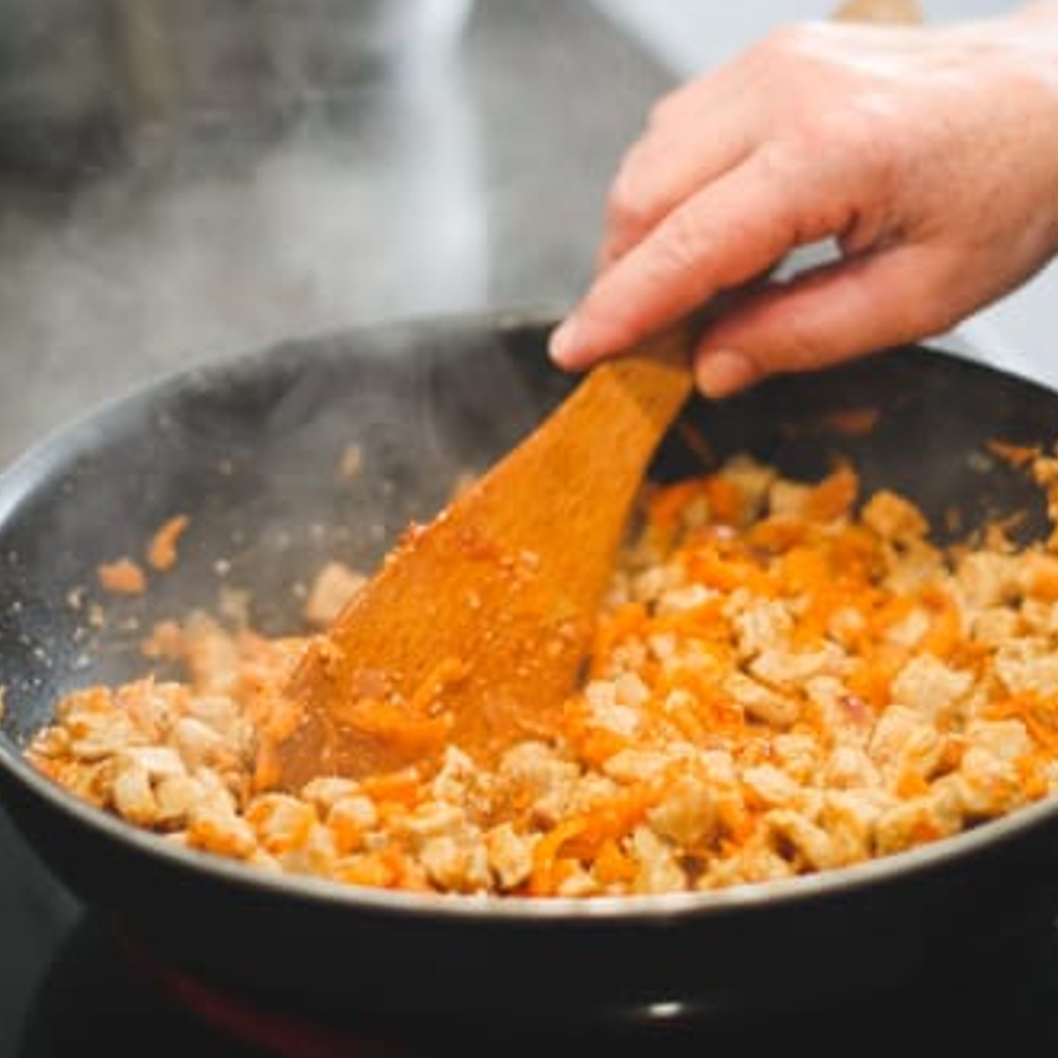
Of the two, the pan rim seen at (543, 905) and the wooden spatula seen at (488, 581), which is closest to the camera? The pan rim, by the look of it.
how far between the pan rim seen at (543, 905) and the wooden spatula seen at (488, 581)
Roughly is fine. Approximately 17 cm.
